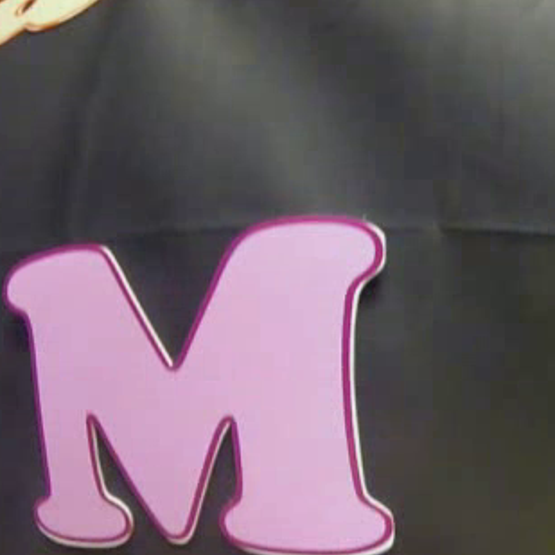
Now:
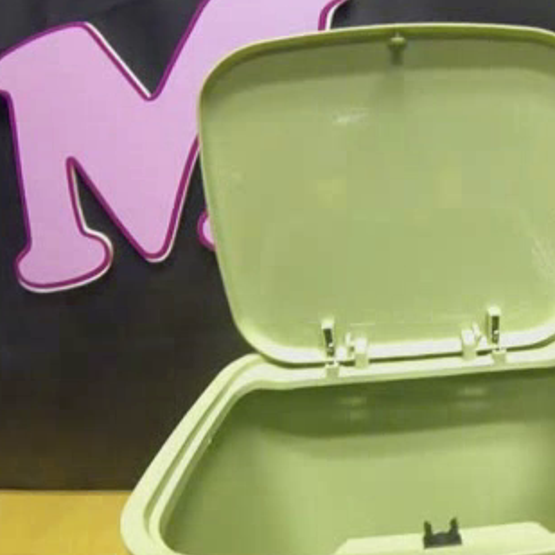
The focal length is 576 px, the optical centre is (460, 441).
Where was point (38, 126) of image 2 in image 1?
[58, 370]
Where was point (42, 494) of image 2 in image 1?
out of view
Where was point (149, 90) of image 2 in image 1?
[171, 358]
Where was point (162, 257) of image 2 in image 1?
[183, 540]
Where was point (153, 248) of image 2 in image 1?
[174, 530]
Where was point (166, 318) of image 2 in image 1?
out of view
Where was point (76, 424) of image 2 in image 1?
out of view
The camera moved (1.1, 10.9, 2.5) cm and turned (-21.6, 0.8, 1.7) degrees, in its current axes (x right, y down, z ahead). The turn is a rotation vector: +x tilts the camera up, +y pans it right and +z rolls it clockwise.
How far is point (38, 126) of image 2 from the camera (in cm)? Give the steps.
Same point in image 1: (58, 370)
Lens distortion: too large to triangulate
Estimated depth: about 33.4 cm
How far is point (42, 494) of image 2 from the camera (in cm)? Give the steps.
Same point in image 1: out of view, so can't triangulate
Estimated depth: about 70.2 cm
